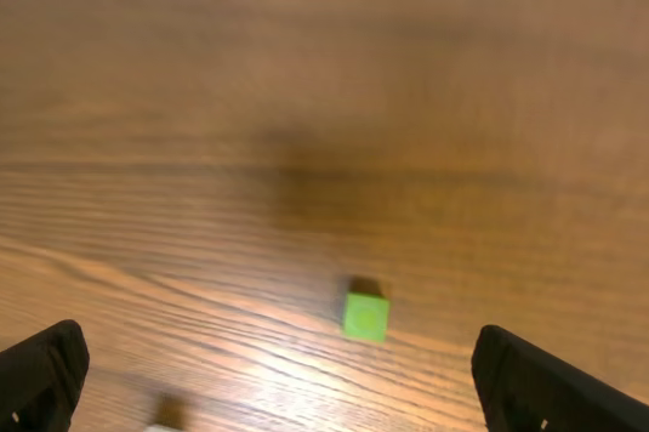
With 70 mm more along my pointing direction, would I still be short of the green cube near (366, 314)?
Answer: Yes
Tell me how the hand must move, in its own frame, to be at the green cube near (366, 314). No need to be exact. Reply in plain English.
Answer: Using the gripper's own axes, the move from the fingertips to the green cube near (366, 314) is 2 in right, 4 in down and 5 in forward.
